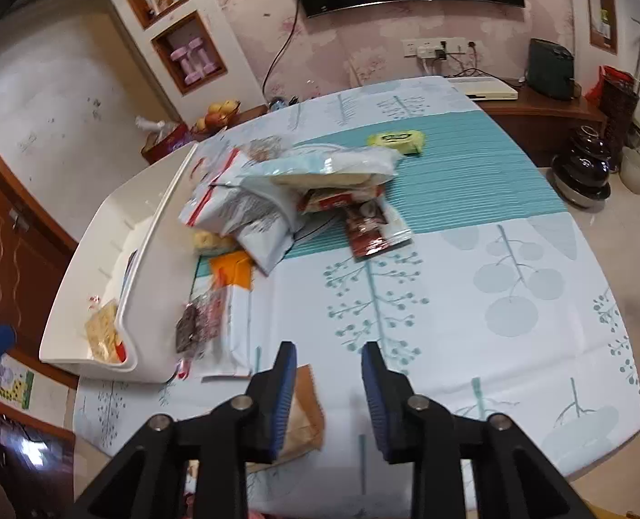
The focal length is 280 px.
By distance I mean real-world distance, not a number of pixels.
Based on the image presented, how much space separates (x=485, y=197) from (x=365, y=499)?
0.905 ft

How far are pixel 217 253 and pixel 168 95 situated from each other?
1.368 m

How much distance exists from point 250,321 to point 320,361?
78 mm

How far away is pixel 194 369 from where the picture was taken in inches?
9.00

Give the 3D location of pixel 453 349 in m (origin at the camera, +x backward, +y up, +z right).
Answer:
(-0.170, -0.061, 0.092)

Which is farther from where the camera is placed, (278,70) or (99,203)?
(99,203)

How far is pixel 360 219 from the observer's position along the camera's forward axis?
252mm

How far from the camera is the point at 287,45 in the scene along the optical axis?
1.047 m

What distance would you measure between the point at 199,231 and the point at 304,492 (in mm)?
277

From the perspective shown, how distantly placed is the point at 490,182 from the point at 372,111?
0.248 m

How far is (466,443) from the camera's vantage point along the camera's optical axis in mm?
58

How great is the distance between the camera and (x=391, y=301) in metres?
0.208

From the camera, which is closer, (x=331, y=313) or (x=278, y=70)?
(x=331, y=313)

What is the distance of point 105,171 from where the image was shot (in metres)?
1.661

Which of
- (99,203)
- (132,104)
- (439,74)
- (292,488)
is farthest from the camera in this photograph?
(132,104)

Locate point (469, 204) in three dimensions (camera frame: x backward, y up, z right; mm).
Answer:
(-238, 55, 143)

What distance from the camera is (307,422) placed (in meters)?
0.160

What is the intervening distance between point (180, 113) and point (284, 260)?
1.413m

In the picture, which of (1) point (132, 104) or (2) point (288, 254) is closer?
(2) point (288, 254)

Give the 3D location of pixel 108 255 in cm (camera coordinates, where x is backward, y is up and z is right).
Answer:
(-38.9, 1.4, -37.4)

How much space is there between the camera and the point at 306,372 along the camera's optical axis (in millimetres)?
188

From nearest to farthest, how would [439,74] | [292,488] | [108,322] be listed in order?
1. [292,488]
2. [108,322]
3. [439,74]

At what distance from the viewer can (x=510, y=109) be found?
0.834 m
